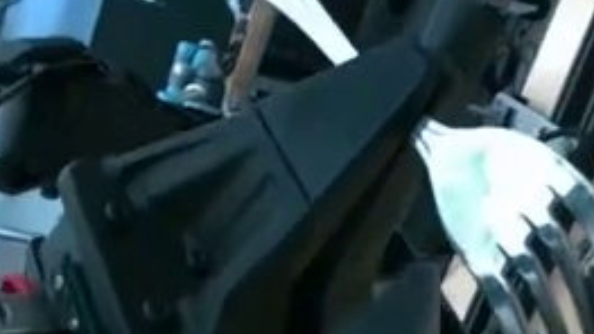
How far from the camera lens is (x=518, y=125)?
64.8cm

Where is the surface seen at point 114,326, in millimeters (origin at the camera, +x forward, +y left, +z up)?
(145, 33, -30)

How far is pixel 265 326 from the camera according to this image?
150 mm

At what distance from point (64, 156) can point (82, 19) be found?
417.2cm

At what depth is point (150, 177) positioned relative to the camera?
166mm

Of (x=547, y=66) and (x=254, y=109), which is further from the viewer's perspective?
(x=547, y=66)

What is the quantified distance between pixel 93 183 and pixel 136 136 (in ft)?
1.05

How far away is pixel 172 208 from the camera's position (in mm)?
163

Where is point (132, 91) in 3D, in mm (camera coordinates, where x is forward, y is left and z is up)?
(483, 99, 47)

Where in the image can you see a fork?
(509,215)

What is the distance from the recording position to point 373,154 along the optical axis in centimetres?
14.2

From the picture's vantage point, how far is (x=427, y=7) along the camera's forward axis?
2.72m

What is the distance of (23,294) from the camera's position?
0.15 meters

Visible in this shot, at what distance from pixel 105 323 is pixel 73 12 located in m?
4.55

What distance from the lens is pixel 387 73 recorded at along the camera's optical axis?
5.63 inches
